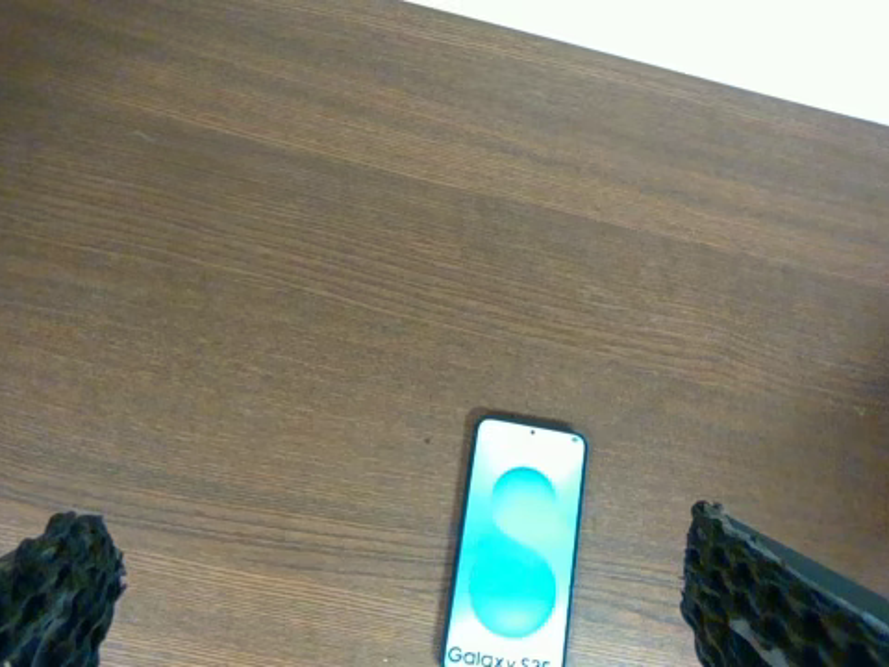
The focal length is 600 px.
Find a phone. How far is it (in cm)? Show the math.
Position in the image: (525, 484)
Endpoints: (460, 540), (575, 552)
Apparent span = sqrt((575 - 460)^2 + (552 - 540)^2) = 116 px
Actual span ≈ 7.4 cm
Depth = focal length * actual span / apparent span = 600 * 7.4 / 116 = 38.3 cm
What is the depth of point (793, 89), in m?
0.48
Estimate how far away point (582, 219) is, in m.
0.45
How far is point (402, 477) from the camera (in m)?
0.39
